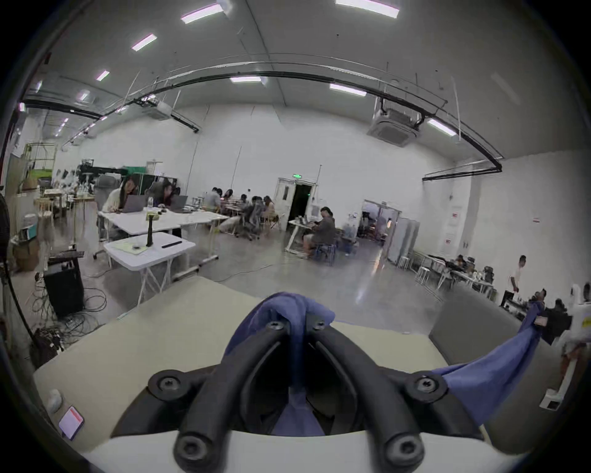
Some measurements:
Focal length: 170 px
> What's the distance to the spot at 347,133 from the camera position? (Unit: metres) A rough figure will do.
It's roughly 6.1m from the lens.
> What's the camera's distance to the spot at 254,100? (Unit: metres) A rough figure will do.
Close to 5.9m.
> How far off is the spot at 310,214 from whoever took this picture? (Unit: metres) A rough figure will do.
Depth: 6.8m.
> nearer the camera? the spot at 403,281 or the spot at 416,184
Going with the spot at 403,281.
> Tell me if the spot at 396,250 is nearer to the camera than 10m.
yep
> Along the viewing direction, how far away is the spot at 210,186? (Unit: metres) A rough figure will do.
7.0m, roughly.
> Tell me how far it is between the spot at 396,250 and the spot at 347,133. (Unit: metres) A rough figure will do.
About 5.0m, straight-line.
